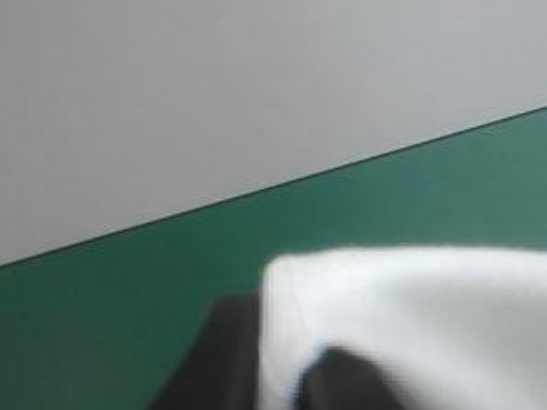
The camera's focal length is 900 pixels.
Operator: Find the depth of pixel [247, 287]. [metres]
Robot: Maybe 0.507 m.
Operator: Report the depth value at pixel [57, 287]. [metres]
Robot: Roughly 0.542 m.
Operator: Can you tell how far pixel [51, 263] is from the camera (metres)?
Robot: That's 0.553 m.
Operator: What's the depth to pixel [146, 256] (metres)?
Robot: I'd say 0.538 m.
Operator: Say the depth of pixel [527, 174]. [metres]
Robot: It's roughly 0.498 m from the lens.
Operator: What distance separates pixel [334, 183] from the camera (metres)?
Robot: Its depth is about 0.530 m.
